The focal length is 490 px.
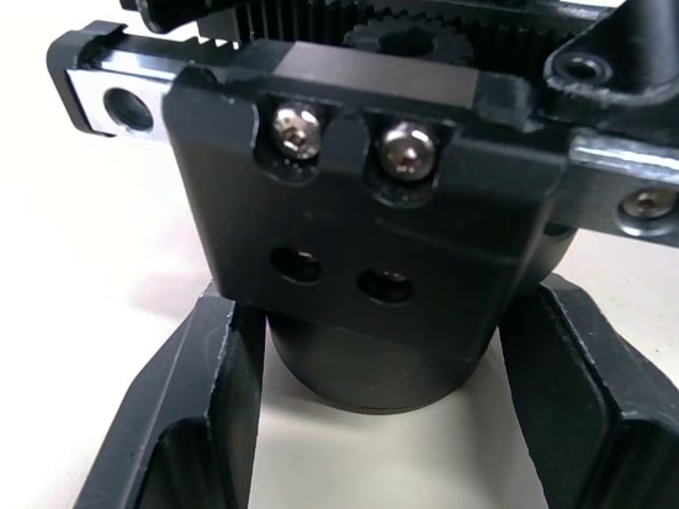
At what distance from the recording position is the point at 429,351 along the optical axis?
6.8 centimetres

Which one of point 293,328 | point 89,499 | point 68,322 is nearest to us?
point 89,499

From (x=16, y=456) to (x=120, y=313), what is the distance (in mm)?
32

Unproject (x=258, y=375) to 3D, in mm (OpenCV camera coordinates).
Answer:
(-13, 19, 76)

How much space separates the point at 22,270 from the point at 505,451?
11.4cm

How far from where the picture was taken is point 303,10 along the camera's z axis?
69 millimetres

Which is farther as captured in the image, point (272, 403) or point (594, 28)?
point (272, 403)

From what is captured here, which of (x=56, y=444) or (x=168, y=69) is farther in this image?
(x=56, y=444)

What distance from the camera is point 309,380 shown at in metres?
0.091

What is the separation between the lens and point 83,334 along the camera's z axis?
10.4 cm

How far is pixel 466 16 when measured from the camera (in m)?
0.068

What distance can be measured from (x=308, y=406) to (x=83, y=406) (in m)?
0.044

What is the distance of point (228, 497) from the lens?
6.5cm

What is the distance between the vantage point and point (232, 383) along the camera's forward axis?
0.065 meters

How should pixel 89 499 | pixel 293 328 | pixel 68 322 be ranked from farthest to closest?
pixel 68 322
pixel 293 328
pixel 89 499

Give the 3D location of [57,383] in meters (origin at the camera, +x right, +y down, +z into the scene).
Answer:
(-0.057, 0.026, 0.097)

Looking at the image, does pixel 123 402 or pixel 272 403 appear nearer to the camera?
pixel 123 402

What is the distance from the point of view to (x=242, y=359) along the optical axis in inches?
2.73

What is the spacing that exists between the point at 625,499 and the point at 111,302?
0.101 m

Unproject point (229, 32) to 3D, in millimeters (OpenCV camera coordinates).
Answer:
(-17, -34, 74)

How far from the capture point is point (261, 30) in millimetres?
71

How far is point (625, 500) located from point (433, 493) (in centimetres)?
3.2

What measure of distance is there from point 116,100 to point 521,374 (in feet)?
0.240
